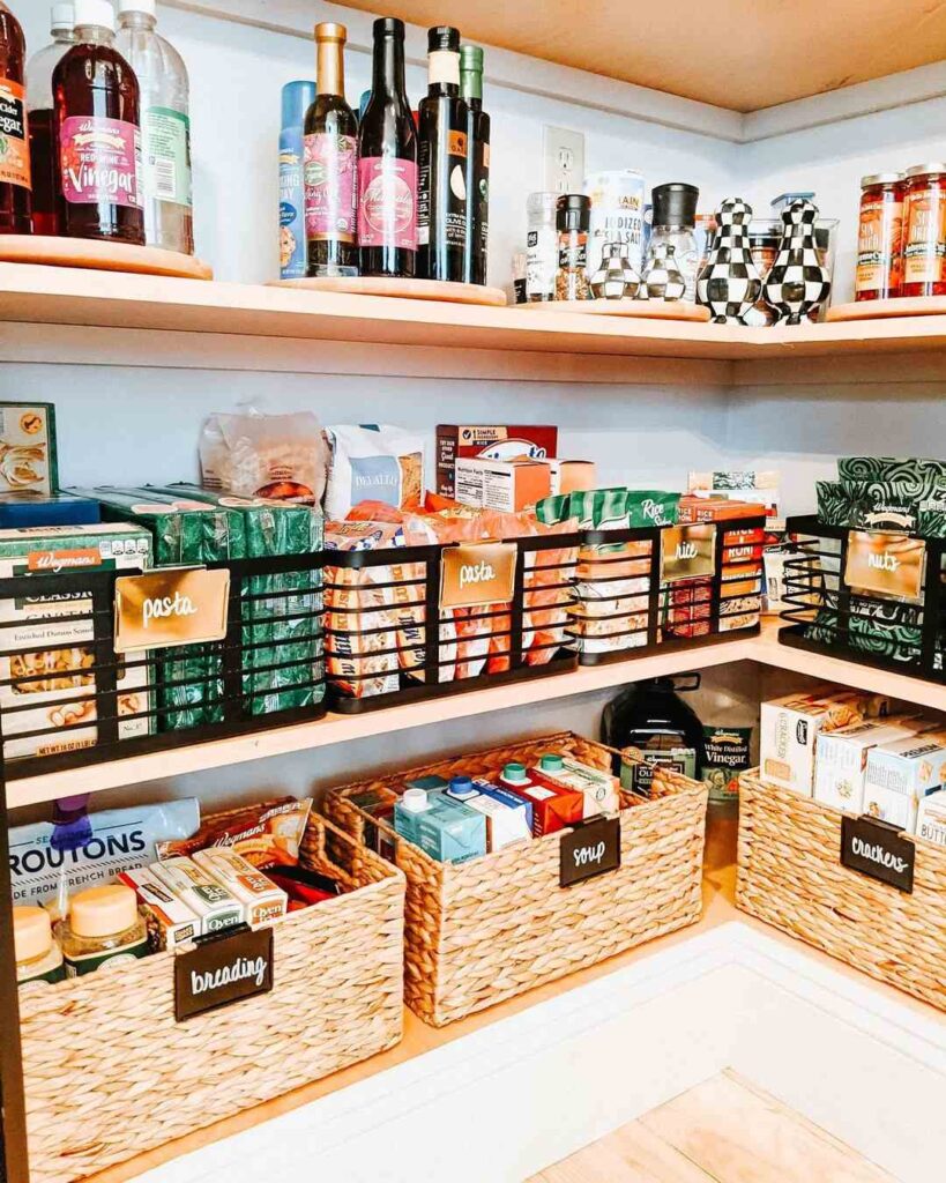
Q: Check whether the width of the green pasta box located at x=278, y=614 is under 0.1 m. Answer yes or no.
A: Yes
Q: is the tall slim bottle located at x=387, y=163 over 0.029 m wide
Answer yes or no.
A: Yes
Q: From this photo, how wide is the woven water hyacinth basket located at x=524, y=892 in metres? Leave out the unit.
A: 0.36
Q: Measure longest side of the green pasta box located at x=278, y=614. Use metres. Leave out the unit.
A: 0.22
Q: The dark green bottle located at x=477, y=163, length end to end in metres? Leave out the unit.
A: 0.26
